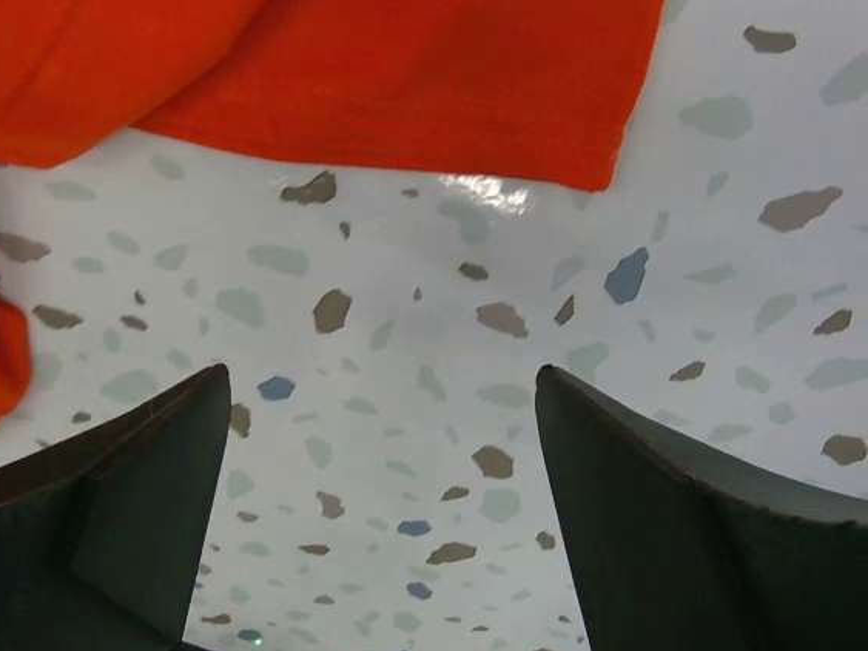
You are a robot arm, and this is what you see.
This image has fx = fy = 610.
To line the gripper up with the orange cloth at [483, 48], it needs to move 28 millimeters right.
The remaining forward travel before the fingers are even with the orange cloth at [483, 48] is 78 millimeters.
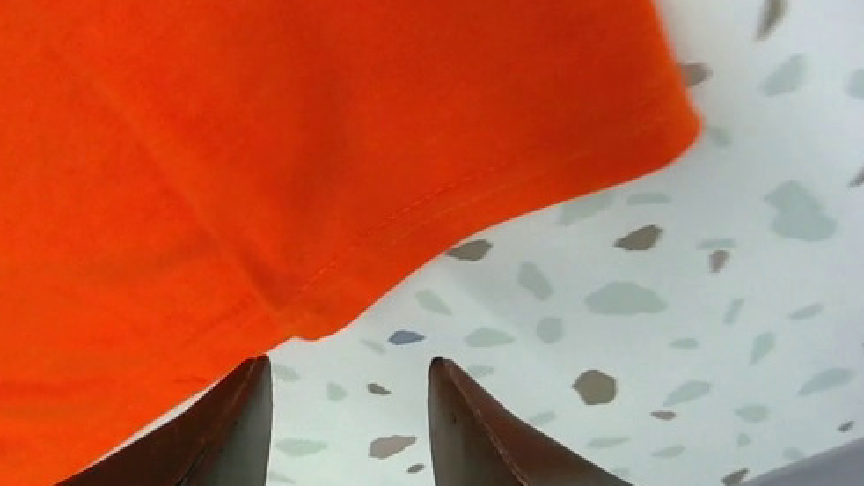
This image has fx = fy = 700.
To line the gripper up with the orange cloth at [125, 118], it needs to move 59 millimeters left.
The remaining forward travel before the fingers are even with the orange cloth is 70 millimeters.
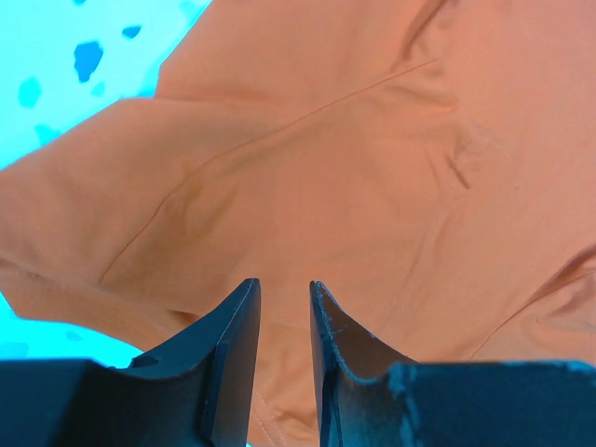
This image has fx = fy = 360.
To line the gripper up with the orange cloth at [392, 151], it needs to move 62 millimeters right.
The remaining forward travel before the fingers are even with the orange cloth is 98 millimeters.
